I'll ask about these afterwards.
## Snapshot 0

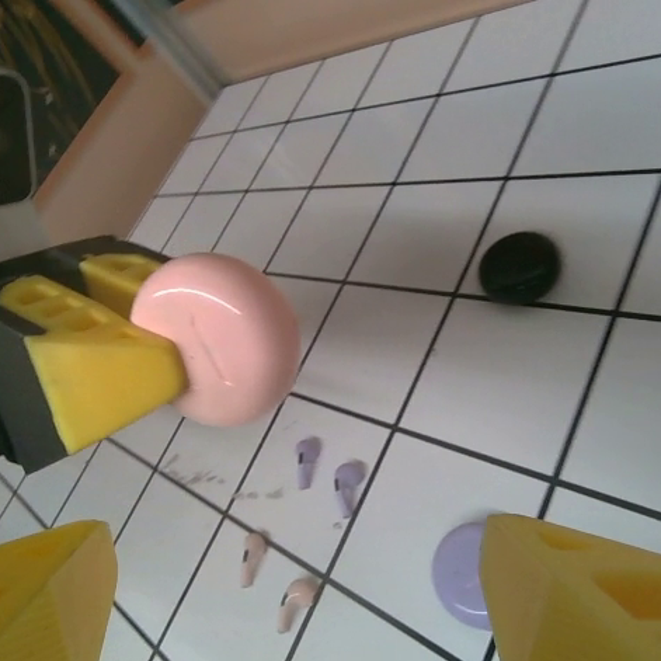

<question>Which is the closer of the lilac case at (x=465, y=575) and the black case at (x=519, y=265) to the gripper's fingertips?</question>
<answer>the lilac case</answer>
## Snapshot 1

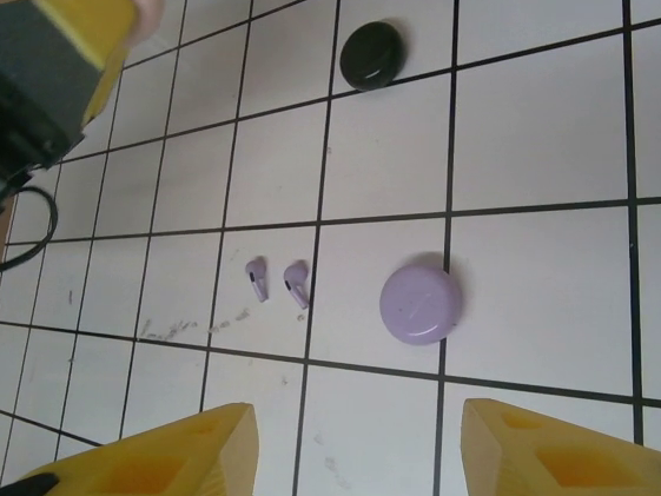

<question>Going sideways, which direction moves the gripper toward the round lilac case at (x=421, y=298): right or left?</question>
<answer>right</answer>
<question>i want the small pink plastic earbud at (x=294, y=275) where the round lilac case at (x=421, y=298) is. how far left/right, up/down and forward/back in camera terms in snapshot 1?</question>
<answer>0.08 m to the right, 0.01 m down, 0.07 m back</answer>
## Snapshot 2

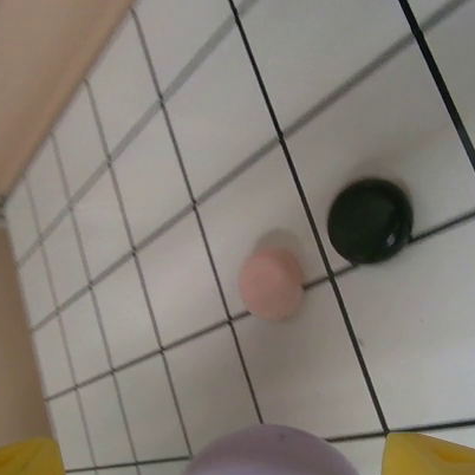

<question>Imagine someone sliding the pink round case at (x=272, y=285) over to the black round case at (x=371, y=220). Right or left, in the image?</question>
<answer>right</answer>
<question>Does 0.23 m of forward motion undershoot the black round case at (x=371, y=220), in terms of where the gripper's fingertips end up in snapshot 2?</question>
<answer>no</answer>
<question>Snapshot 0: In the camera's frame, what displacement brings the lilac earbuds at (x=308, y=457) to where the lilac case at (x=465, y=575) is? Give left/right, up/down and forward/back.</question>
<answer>0.07 m to the right, 0.03 m down, 0.11 m back</answer>
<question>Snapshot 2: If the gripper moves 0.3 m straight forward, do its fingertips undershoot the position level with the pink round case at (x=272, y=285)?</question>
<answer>no</answer>
